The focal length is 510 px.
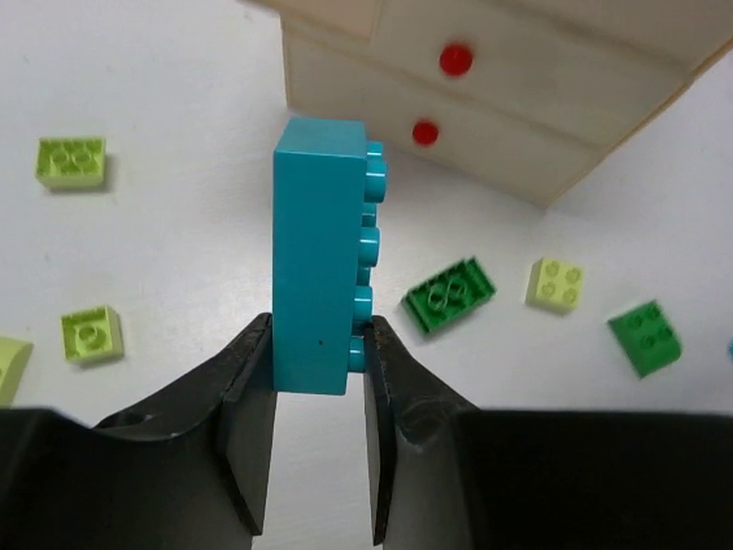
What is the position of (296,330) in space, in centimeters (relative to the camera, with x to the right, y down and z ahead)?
(-1.7, 1.4, 12.5)

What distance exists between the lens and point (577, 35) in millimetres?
258

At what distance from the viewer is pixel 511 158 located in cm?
37.2

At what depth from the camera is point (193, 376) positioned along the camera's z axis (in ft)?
0.311

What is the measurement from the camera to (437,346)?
37.4 centimetres

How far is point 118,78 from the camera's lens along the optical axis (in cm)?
40.3

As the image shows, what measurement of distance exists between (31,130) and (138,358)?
0.669 feet

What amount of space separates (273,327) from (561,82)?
0.799ft

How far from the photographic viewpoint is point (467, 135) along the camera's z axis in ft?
1.201

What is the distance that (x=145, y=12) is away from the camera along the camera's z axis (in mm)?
422

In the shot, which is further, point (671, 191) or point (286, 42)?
point (671, 191)

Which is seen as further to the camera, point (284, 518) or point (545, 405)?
point (545, 405)

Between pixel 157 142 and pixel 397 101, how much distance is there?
19.0cm

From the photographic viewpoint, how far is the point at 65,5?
1.363 feet

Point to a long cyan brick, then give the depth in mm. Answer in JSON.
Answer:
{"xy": [321, 252], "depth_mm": 115}

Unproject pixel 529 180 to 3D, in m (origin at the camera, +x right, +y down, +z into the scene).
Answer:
(0.123, -0.071, 0.391)

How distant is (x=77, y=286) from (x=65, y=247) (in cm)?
3.2

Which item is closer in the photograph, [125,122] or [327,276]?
[327,276]
